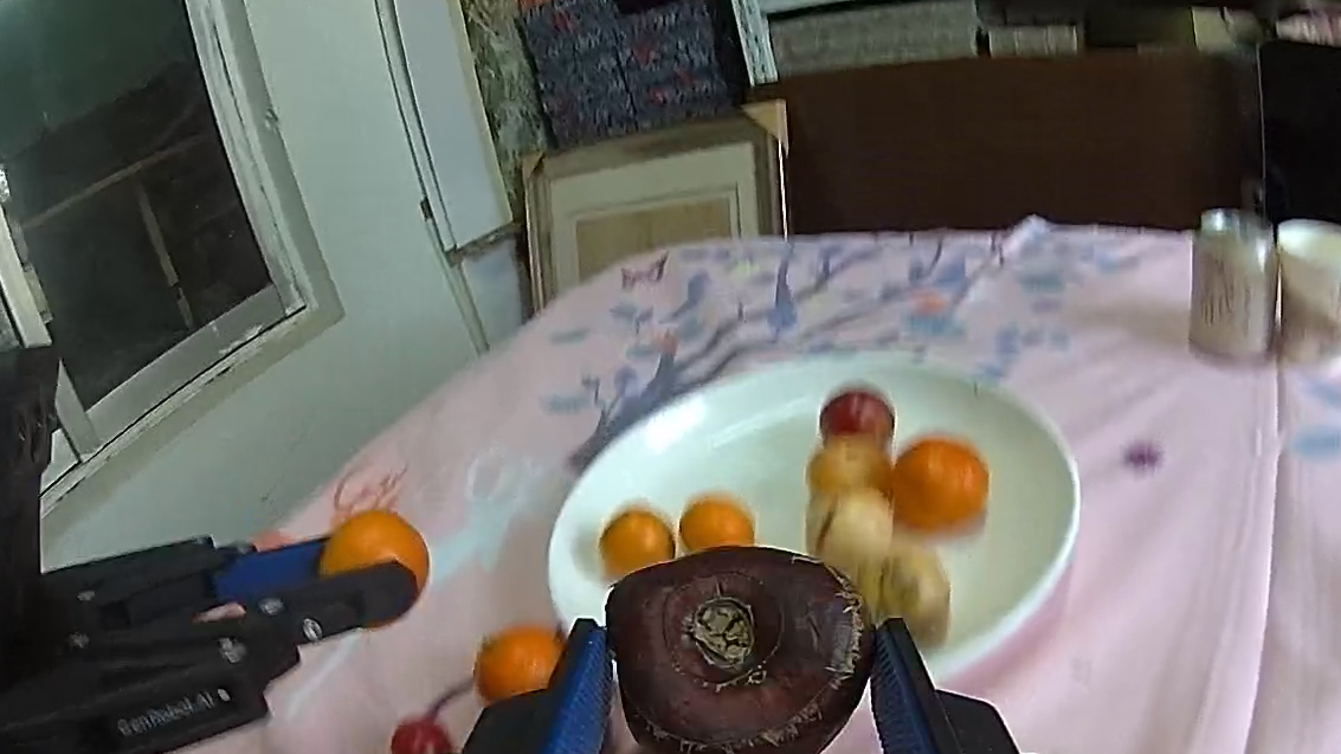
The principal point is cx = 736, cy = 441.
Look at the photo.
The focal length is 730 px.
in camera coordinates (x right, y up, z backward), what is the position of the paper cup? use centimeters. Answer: (36.3, 12.3, -34.1)
